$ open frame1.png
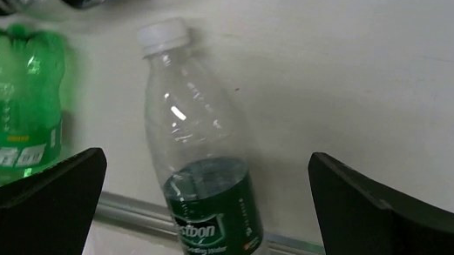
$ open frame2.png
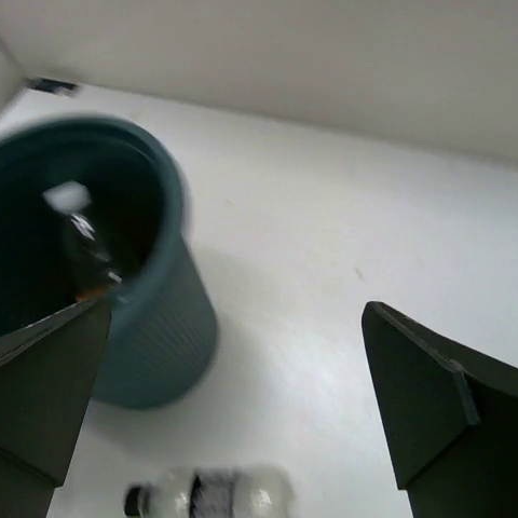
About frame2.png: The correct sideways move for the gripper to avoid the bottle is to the right.
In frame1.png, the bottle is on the left.
